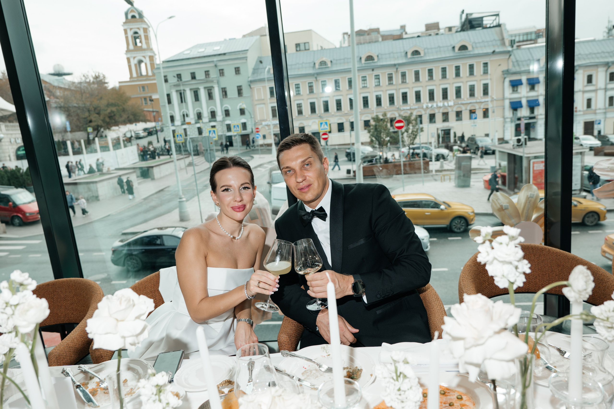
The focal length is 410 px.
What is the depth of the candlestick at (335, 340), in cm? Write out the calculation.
Edges: (328, 273), (338, 408)
Real size ≈ 29.5 cm
Apparent size = √((338 − 328)² + (408 − 273)²) = 135 px
Distance from the camera = focal length × real size / apparent size = 410 × 29.5 / 135 = 89.6 cm
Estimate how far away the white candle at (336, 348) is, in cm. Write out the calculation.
Edges: (329, 275), (338, 407)
Real size ≈ 28.8 cm
Apparent size = √((338 − 329)² + (407 − 275)²) = 132 px
Distance from the camera = focal length × real size / apparent size = 410 × 28.8 / 132 = 89.5 cm
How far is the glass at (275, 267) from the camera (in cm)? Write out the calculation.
Edges: (282, 239), (267, 311)
Real size ≈ 22.4 cm
Apparent size = √((282 − 267)² + (311 − 239)²) = 74 px
Distance from the camera = focal length × real size / apparent size = 410 × 22.4 / 74 = 124.1 cm
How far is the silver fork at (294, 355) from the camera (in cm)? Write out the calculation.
Edges: (281, 351), (332, 371)
Real size ≈ 14.7 cm
Apparent size = √((332 − 281)² + (371 − 351)²) = 55 px
Distance from the camera = focal length × real size / apparent size = 410 × 14.7 / 55 = 109.6 cm
